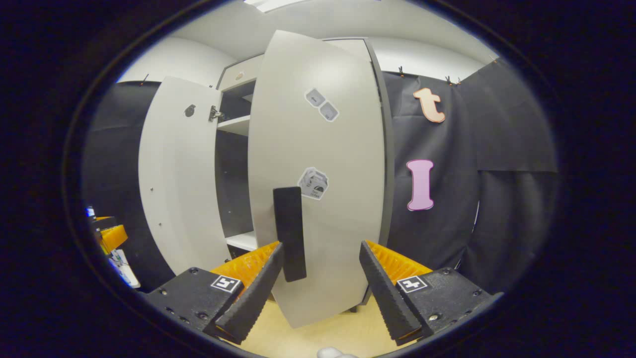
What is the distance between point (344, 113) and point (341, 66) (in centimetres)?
15.0

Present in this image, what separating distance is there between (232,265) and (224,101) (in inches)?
22.50

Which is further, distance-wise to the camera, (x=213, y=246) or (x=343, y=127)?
(x=213, y=246)

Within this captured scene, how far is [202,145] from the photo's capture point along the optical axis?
1.198ft

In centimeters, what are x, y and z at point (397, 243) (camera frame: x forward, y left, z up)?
(79.6, -46.1, -40.9)

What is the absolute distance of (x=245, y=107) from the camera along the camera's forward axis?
1.725 feet

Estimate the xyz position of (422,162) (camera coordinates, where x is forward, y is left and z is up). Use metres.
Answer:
(0.737, -0.569, 0.125)

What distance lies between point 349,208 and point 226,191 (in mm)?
422

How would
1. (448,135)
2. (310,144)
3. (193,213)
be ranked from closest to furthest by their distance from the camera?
1. (310,144)
2. (193,213)
3. (448,135)

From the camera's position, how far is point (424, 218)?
2.454 ft

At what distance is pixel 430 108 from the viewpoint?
683 millimetres

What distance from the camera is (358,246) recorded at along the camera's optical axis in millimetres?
316

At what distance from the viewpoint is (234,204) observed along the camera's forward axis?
52.5cm

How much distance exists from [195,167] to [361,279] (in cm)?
57.2

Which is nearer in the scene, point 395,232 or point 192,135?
point 192,135

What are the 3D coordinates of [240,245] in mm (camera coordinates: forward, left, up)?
(445, 262, -238)

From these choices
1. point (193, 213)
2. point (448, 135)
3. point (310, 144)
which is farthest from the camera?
point (448, 135)

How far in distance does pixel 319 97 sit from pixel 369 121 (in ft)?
0.38

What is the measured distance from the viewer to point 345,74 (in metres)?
0.27

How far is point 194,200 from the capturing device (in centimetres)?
34.4

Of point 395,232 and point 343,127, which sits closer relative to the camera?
point 343,127

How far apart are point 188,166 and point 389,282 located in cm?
48.7

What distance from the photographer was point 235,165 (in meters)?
0.53
